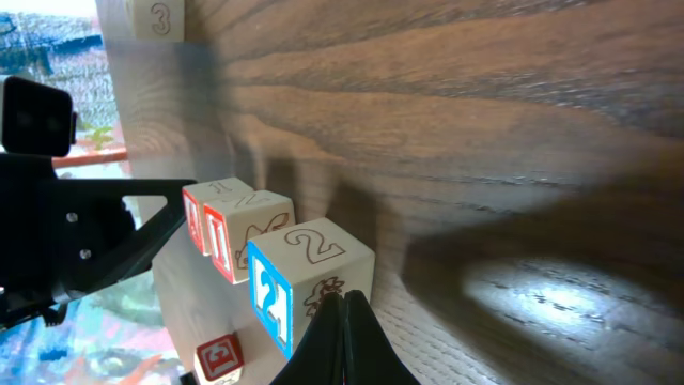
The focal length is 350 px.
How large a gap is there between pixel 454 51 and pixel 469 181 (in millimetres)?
27

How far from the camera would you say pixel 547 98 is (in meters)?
0.059

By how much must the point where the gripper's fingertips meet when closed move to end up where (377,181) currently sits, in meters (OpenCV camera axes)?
(0.011, -0.038, 0.005)

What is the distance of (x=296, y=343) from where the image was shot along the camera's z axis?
3.86 inches

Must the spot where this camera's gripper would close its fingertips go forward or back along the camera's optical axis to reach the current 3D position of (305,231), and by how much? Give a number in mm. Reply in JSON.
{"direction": "forward", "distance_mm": 23}

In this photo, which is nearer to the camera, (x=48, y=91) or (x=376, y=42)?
(x=376, y=42)

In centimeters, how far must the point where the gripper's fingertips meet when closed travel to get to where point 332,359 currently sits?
3.0

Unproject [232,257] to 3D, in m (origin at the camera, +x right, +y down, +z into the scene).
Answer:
(-0.041, 0.025, 0.133)

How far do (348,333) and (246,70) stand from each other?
5.08 inches

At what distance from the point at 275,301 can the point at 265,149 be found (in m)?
0.077

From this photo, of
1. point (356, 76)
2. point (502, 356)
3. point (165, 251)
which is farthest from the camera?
point (165, 251)

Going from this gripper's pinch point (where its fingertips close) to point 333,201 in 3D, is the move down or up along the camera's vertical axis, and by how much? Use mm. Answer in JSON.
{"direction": "up", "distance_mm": 31}

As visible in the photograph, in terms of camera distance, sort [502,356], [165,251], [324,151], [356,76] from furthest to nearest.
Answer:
[165,251] > [324,151] > [356,76] > [502,356]

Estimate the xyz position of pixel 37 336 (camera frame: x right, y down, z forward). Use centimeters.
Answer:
(-82.6, 39.9, 94.4)

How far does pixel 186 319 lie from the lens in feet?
1.645

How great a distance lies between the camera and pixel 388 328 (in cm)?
10.9

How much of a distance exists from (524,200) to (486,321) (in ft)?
0.100

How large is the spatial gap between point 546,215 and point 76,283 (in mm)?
217

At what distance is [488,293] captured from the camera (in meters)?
0.076

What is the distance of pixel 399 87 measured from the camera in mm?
86

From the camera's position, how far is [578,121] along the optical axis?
0.184 feet

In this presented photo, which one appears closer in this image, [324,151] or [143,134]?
[324,151]

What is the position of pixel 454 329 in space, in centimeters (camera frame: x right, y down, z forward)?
(2.9, 3.5, 8.7)

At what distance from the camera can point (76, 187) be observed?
18.7 centimetres

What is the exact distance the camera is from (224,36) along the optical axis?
17.2 centimetres

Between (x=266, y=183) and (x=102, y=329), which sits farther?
(x=102, y=329)
